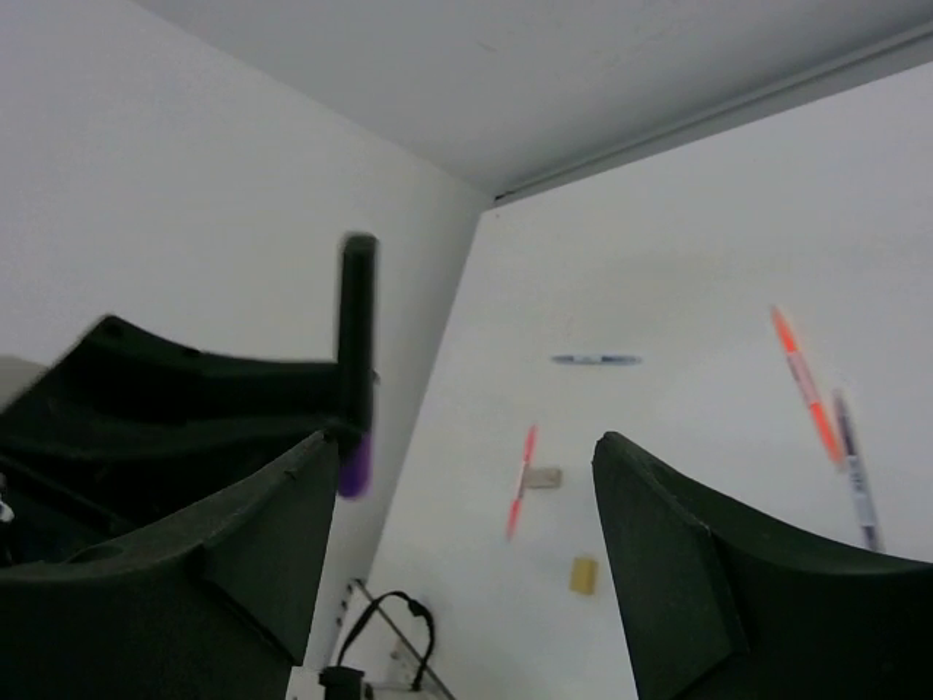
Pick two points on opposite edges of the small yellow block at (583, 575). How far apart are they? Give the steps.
Physical size ≈ 3.5 cm
Opposite edges: (583, 557), (583, 594)
Apparent size = 594 - 557 = 37 px
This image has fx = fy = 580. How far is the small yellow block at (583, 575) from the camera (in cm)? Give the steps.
Depth = focal length * physical size / apparent size = 580 * 3.5 / 37 = 54.9 cm
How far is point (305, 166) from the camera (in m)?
0.996
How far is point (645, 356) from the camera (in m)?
0.604
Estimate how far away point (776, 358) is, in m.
0.477
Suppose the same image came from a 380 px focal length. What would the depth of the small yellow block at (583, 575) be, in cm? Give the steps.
Depth = focal length * physical size / apparent size = 380 * 3.5 / 37 = 35.9 cm
